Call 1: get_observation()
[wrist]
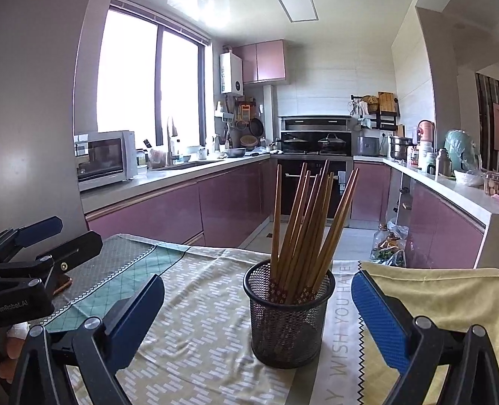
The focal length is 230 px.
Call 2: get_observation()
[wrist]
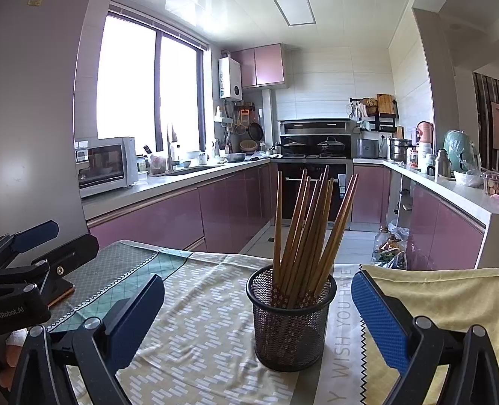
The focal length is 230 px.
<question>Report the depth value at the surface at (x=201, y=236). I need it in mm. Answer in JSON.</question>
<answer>{"value_mm": 1363}</answer>
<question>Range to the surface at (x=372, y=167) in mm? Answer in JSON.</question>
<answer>{"value_mm": 2129}</answer>
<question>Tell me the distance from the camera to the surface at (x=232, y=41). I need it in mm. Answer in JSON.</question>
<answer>{"value_mm": 2314}</answer>
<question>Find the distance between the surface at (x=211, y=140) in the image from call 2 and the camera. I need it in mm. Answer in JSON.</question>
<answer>{"value_mm": 2508}</answer>
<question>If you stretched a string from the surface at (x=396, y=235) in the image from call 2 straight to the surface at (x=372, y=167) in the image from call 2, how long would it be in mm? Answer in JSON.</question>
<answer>{"value_mm": 949}</answer>
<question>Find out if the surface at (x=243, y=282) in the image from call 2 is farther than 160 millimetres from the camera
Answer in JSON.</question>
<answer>{"value": true}</answer>
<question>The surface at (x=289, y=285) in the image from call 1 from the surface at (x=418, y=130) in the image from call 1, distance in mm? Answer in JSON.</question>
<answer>{"value_mm": 1949}</answer>
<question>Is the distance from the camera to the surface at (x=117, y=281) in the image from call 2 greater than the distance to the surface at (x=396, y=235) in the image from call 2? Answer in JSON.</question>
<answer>{"value": false}</answer>
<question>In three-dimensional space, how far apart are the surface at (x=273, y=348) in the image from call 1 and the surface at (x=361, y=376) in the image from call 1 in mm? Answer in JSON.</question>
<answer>{"value_mm": 104}</answer>
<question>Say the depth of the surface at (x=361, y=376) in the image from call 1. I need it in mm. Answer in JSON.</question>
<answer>{"value_mm": 168}</answer>
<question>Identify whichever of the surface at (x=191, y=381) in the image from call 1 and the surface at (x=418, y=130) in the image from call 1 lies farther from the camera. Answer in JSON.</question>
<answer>{"value": "surface at (x=418, y=130) in the image from call 1"}</answer>
